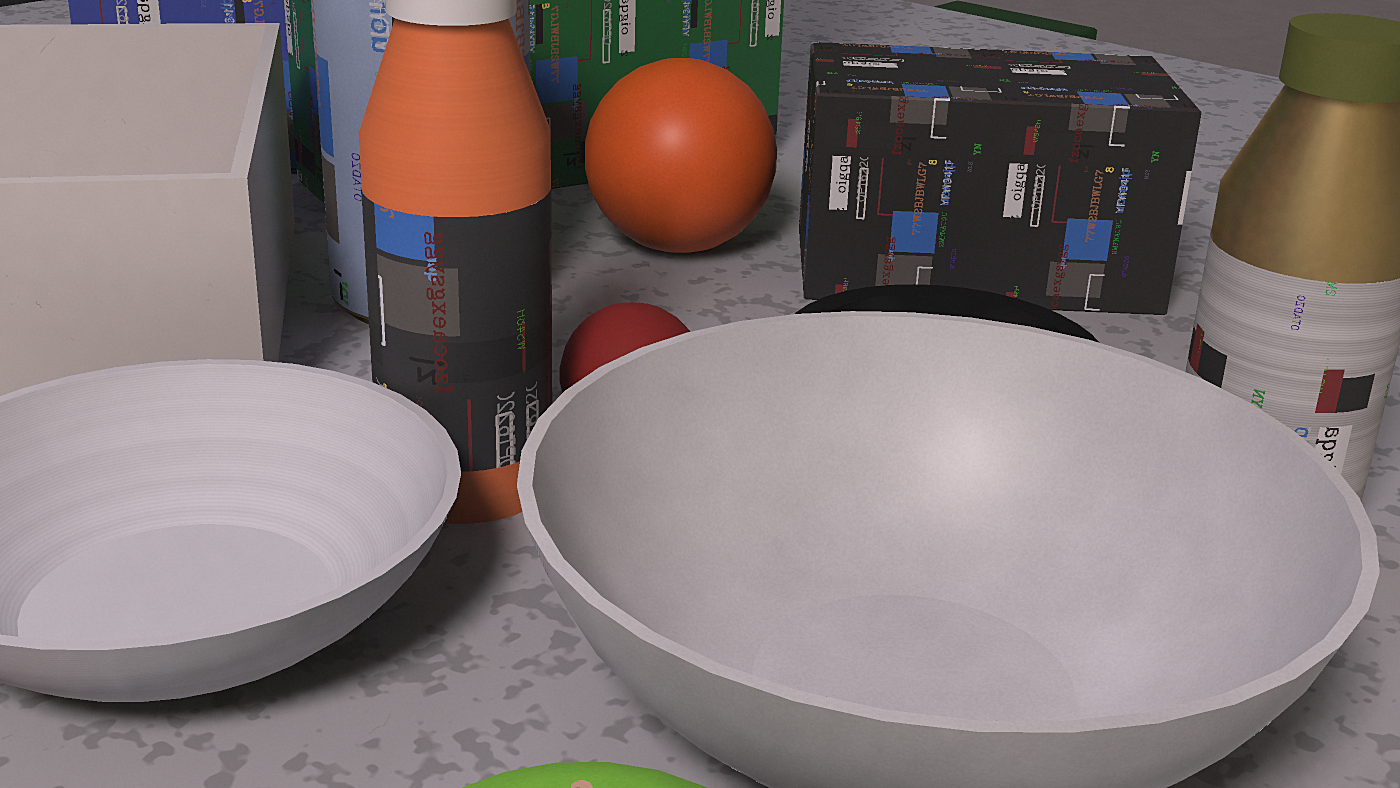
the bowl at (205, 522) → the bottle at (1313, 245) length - 270 mm
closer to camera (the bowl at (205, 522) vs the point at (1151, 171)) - The bowl at (205, 522)
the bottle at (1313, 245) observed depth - 370 mm
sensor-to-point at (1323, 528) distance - 330 mm
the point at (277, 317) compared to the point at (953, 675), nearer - The point at (953, 675)
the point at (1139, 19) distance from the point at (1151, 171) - 3910 mm
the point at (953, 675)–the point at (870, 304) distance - 167 mm
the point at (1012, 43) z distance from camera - 900 mm
